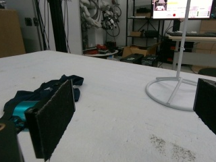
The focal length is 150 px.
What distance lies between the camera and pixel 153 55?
196.5 cm

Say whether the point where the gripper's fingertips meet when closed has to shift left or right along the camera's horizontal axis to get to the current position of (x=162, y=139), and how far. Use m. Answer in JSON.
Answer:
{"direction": "right", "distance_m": 0.049}

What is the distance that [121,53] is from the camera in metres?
3.381

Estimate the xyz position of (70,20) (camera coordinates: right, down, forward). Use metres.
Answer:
(-0.601, -0.989, 2.415)

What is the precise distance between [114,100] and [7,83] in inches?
10.21

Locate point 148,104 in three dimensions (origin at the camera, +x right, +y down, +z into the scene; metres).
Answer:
(0.069, 0.041, 0.249)

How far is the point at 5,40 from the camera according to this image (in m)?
1.716

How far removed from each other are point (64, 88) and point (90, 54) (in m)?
3.003

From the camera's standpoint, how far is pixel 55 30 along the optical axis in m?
1.381

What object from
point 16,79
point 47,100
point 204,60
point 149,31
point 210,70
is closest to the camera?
point 47,100

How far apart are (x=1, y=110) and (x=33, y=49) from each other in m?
2.229

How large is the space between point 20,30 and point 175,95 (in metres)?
2.053

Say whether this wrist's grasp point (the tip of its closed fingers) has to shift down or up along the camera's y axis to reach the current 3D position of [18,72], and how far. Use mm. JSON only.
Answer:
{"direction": "up", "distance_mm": 30}

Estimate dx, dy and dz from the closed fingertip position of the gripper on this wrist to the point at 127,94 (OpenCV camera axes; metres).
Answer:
(0.021, 0.020, 0.172)

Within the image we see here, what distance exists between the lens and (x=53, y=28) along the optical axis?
4.544ft

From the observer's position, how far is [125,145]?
0.168m

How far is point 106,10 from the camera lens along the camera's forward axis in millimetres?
3212

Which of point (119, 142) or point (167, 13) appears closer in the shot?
point (119, 142)

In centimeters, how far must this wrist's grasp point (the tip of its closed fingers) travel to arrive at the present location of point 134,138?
9.4

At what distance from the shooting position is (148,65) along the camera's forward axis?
1.820 meters

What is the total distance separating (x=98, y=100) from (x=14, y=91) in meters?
0.179

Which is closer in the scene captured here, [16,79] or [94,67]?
[16,79]

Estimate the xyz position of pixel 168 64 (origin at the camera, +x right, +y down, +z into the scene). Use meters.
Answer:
(1.086, -0.293, 2.530)

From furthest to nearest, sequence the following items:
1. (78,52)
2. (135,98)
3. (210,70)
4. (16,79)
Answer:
1. (78,52)
2. (210,70)
3. (16,79)
4. (135,98)

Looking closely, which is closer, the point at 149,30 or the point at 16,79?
the point at 16,79

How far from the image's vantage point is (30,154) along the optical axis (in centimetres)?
16.5

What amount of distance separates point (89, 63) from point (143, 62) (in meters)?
1.438
